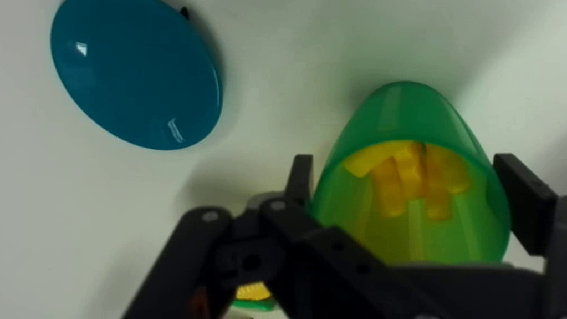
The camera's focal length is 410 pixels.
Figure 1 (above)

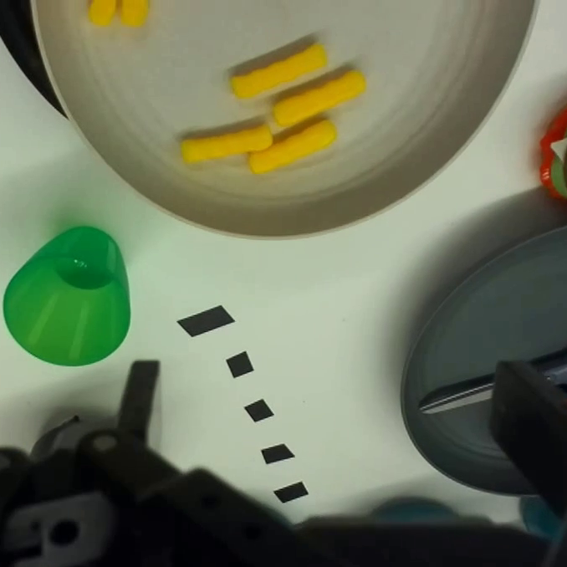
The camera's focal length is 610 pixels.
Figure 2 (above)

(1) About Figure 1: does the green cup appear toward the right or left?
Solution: right
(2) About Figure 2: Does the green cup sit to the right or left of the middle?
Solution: left
